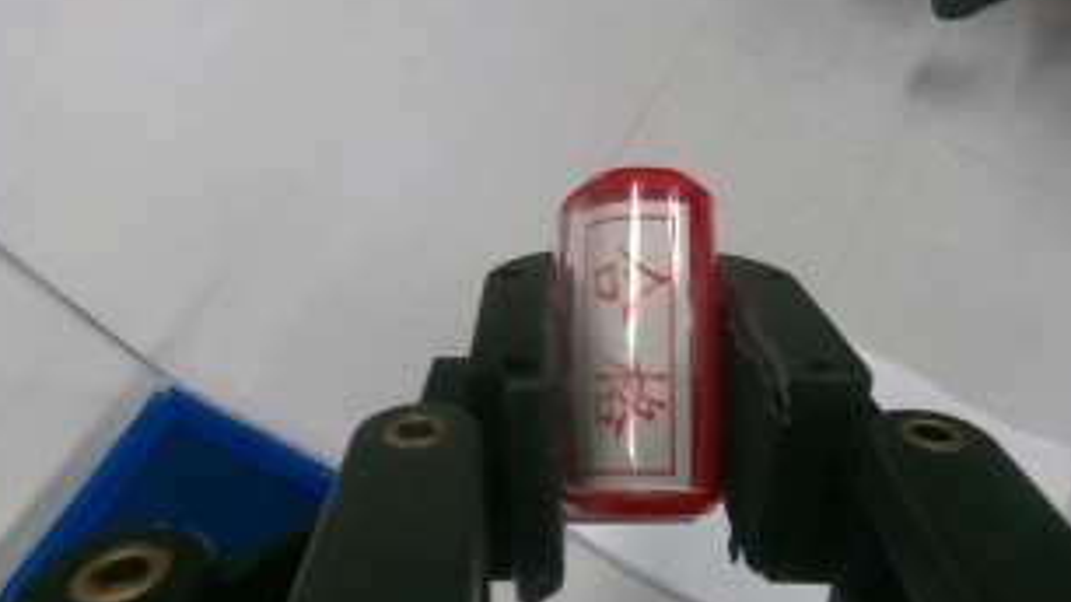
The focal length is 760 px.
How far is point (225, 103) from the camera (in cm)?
27.3
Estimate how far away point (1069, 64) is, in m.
0.33
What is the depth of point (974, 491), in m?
0.07
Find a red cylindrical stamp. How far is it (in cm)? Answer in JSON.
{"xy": [638, 281], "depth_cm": 10.2}
